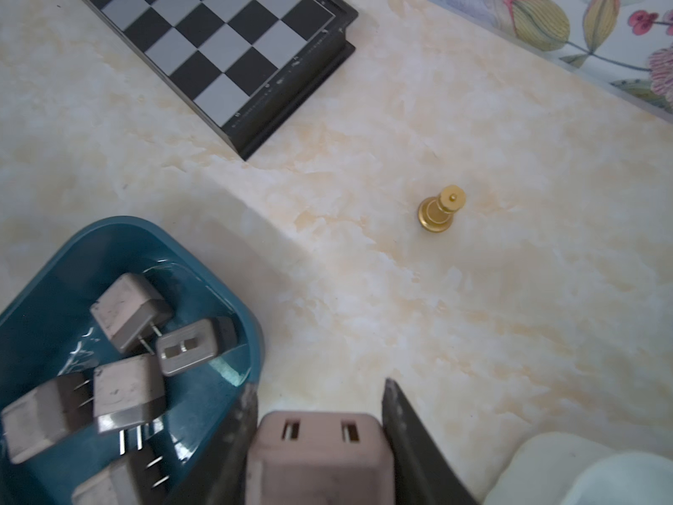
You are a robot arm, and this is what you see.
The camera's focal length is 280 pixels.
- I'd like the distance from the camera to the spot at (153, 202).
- 25.4 cm
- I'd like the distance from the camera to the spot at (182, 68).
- 24.1 cm
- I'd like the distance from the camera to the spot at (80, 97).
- 27.7 cm
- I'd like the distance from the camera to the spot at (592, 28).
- 27.2 cm
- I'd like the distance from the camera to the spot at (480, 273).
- 24.5 cm
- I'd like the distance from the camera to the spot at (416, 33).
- 29.5 cm
